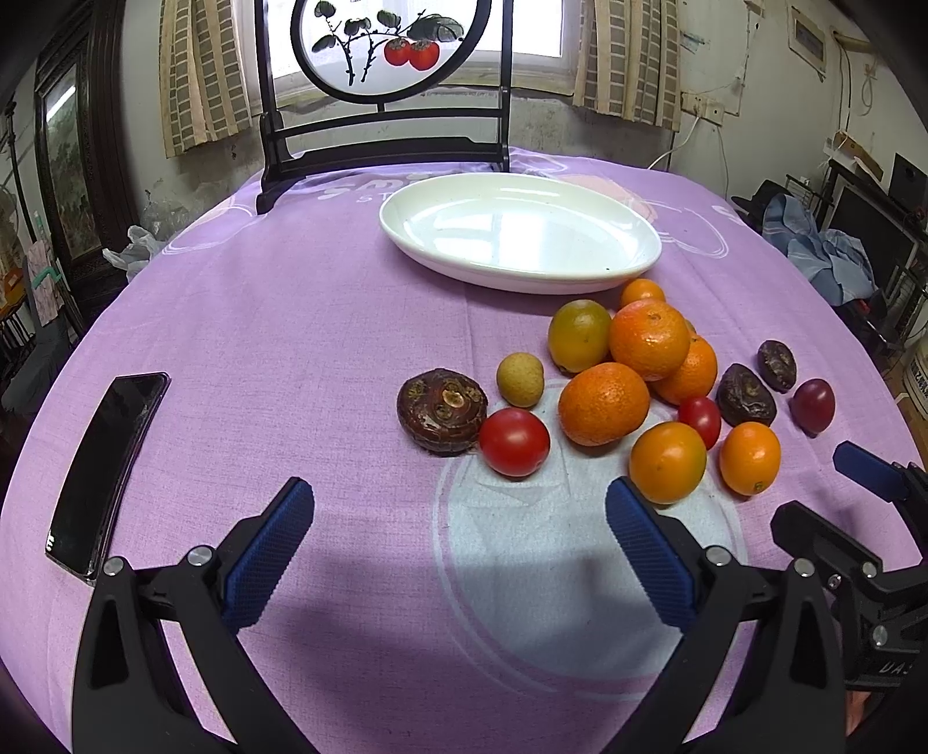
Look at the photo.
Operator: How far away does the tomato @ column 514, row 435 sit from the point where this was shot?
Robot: 0.148 meters
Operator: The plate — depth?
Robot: 0.316 meters
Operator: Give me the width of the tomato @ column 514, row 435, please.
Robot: 0.031 meters
